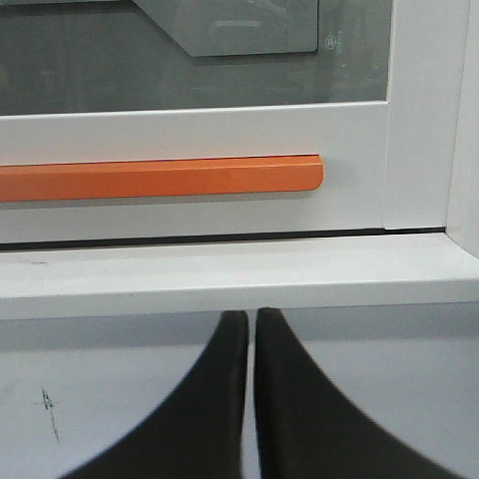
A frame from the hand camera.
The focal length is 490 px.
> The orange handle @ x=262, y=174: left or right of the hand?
right
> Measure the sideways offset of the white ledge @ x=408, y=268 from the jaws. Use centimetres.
13.1 cm to the right
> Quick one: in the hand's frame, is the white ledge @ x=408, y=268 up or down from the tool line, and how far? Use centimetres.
10.7 cm down
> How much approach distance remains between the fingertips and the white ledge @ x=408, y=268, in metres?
0.259 m
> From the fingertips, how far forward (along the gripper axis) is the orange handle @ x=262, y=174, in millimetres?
277 mm
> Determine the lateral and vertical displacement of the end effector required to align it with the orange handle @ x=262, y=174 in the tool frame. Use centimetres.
1.3 cm to the right / 3.2 cm down
